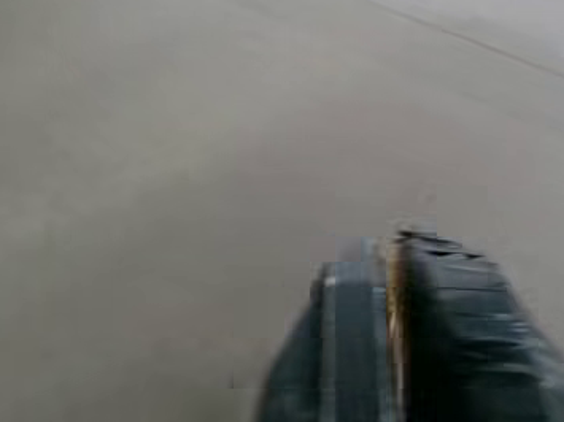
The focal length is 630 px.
> Find the distance between the surface at <48, 127> and the camera. In centimetres, please. A rough figure will do.
~21 cm
> Find the distance between the surface at <262, 224> and the camera. In centimetres, please. A rough figure will do.
~17 cm
> Find the distance between the surface at <264, 43> and the camera. In centimetres, please. A rough figure will do.
~24 cm
> Find the distance between the surface at <502, 2> and the camera. In centimetres, please. A rough figure will do.
~26 cm
> Find the distance between the surface at <139, 240> and the camera. In centimetres, please. A rough figure will do.
~17 cm
> Find the distance between the surface at <100, 202> and the camera. In centimetres, please. A rough figure will do.
~18 cm
> Distance from the surface at <502, 2> to the surface at <513, 203>? In centimetres, please. A rough figure will do.
~13 cm
